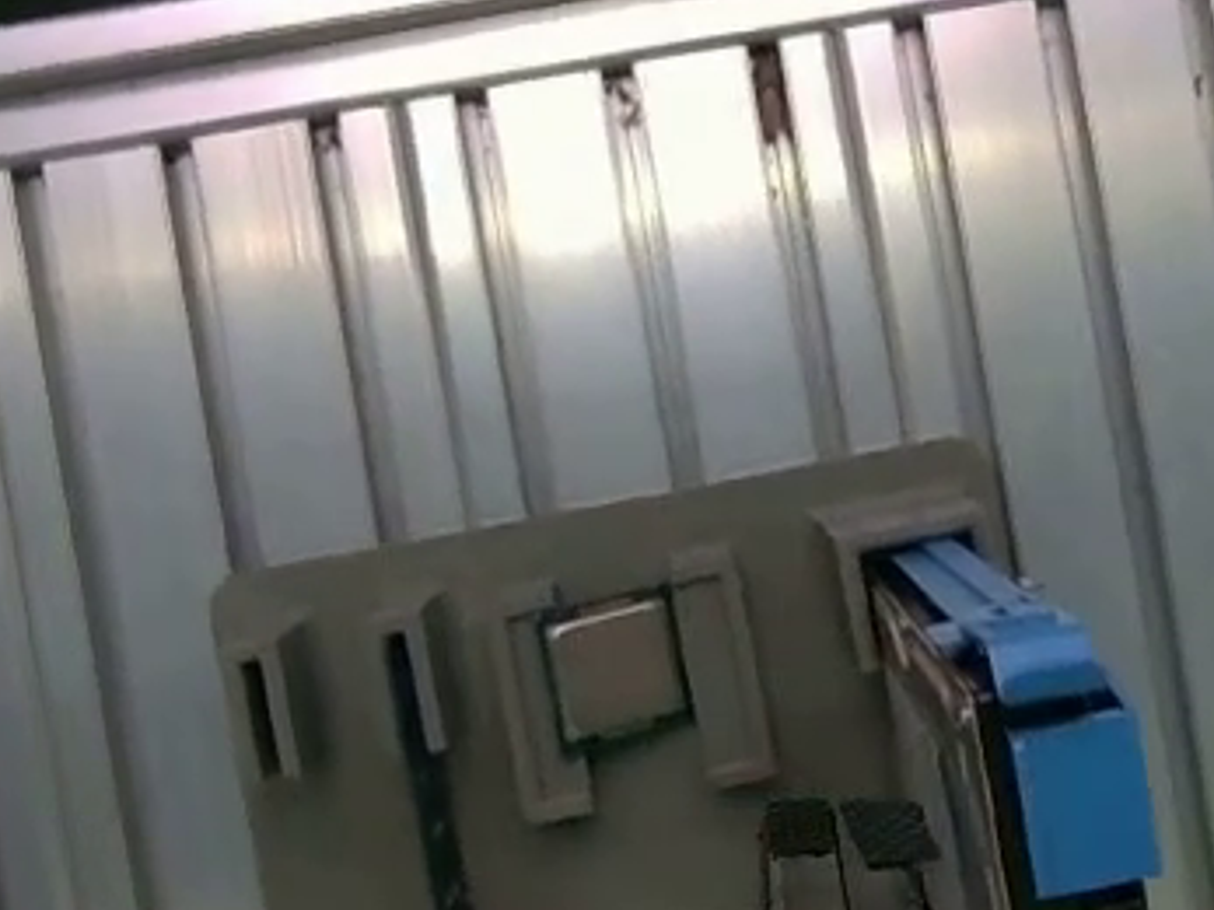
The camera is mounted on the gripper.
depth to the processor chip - 14 inches
